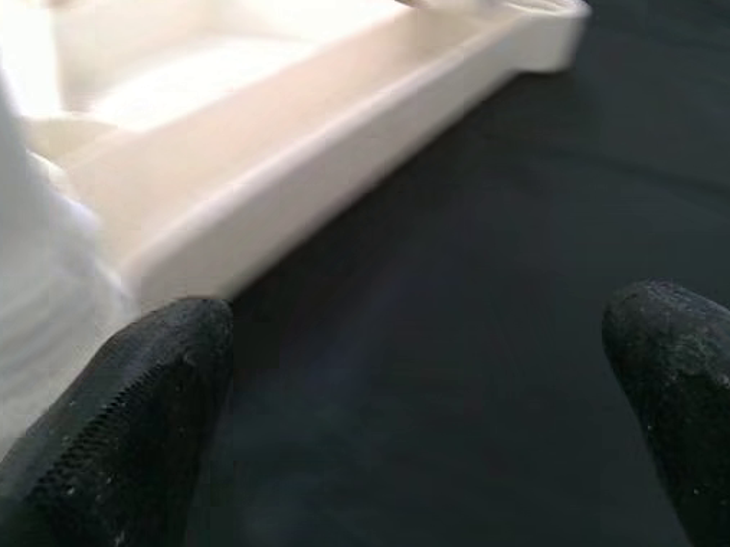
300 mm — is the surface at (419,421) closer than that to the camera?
yes
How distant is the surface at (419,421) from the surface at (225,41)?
241 mm
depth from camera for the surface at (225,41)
309 mm
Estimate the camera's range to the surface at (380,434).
156 mm
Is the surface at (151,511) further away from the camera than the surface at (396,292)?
no
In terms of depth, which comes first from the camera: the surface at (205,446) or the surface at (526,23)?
the surface at (205,446)
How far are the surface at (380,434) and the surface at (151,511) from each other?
92 mm
